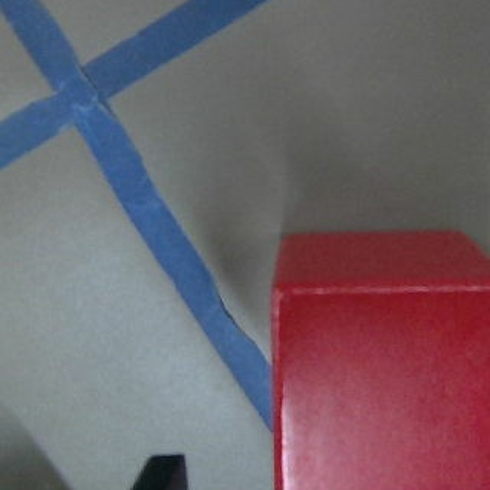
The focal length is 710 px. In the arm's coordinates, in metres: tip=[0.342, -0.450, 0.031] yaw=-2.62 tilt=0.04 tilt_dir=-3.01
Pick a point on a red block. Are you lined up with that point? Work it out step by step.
Red block: pixel (395, 323)
Going straight down, the gripper lands at: (398, 466)
Gap right in the image ~ -0.001 m
Gap up in the image ~ 0.038 m
Image right, in the arm's axes = (cos(yaw), sin(yaw)) = (cos(-2.62), sin(-2.62)) = (-0.867, -0.498)
Image up, in the arm's axes = (-sin(yaw), cos(yaw)) = (0.498, -0.867)
Move = gap right * image right + gap up * image up = -0.001 * (-0.867, -0.498) + 0.038 * (0.498, -0.867) = (0.020, -0.032) m
Goal = tip + move = (0.342, -0.450) + (0.020, -0.032) = (0.362, -0.482) m
Length of the move = sqrt(0.020**2 + (-0.032)**2) = 0.038 m
Lined up (within 0.02 m)? 0.038 >= 0.02, so no
